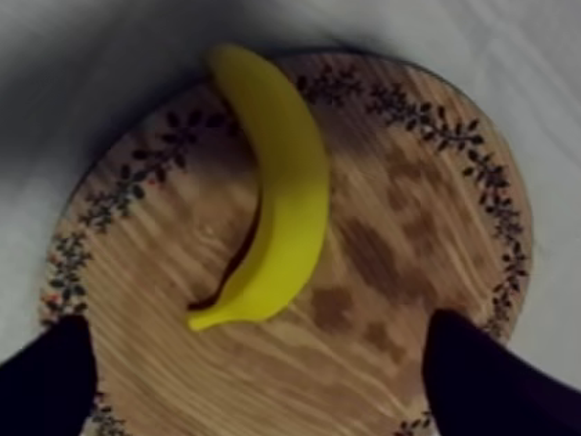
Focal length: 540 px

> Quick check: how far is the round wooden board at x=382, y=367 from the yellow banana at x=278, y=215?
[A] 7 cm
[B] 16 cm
B
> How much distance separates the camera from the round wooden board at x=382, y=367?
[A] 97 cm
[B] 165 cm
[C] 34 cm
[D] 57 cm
C
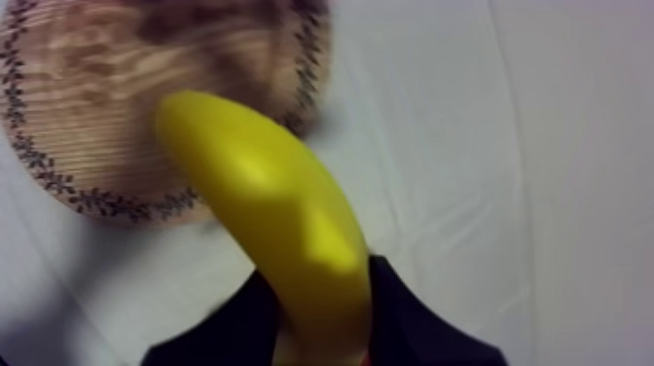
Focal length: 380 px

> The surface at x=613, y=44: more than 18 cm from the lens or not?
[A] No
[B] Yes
B
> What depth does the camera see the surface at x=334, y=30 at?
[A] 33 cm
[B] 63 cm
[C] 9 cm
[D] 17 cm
A
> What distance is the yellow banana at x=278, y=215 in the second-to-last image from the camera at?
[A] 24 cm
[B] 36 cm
A
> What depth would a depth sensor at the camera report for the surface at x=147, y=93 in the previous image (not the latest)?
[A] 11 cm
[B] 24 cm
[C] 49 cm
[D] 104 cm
B
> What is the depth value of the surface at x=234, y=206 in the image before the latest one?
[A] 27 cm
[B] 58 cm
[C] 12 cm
A
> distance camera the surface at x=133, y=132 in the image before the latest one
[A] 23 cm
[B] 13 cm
A
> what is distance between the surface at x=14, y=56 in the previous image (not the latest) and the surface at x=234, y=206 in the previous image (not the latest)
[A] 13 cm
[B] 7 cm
A
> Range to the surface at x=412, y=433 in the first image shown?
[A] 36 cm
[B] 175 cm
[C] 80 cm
A
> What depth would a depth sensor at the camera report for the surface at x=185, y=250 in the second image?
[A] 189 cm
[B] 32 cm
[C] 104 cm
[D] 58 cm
B
